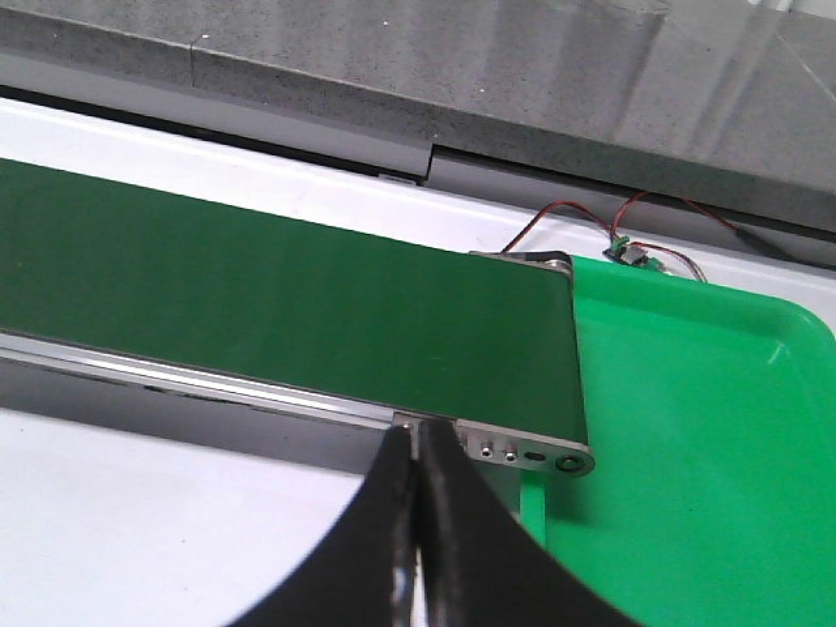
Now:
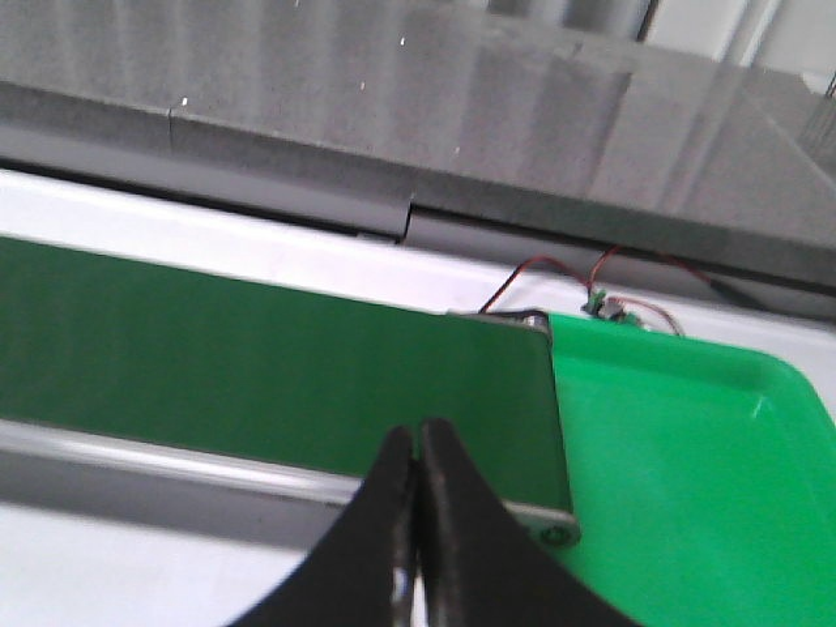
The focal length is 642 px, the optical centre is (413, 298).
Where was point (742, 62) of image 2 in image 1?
[779, 6]
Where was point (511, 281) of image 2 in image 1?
[533, 224]
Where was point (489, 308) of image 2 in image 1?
[510, 251]
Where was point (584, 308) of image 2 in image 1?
[606, 253]
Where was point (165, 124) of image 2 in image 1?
[186, 59]
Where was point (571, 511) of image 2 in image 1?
[586, 442]
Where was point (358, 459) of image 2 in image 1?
[378, 387]
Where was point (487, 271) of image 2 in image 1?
[510, 213]
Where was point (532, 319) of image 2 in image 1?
[554, 262]
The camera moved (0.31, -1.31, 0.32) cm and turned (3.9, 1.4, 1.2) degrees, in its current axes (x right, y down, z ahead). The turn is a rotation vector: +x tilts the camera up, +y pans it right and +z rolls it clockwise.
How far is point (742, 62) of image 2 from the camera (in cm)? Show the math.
Same point in image 1: (779, 6)
Lens distortion: small
With the camera's turn undone = (779, 6) rotated by (-3.9, -1.4, -1.2) degrees = (743, 54)
Disparity in y = 54 − 62 = -8 px, too small to triangulate
Depth ≈ 109.0 cm
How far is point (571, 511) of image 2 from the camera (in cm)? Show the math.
Same point in image 1: (586, 442)
Lens distortion: small
With the camera's turn undone = (586, 442) rotated by (-3.9, -1.4, -1.2) degrees = (576, 484)
Disparity in y = 484 − 511 = -27 px
Pixels from centre = 484 − 298 = 186 px
Depth = (focal length × move down − pixels from centre × move ahead) ÷ disparity = (642 × (-1.31) − 186 × 0.32) ÷ (-27) = (-841.02 − 59.52) ÷ (-27) = -900.54 ÷ (-27) = 33.4 cm
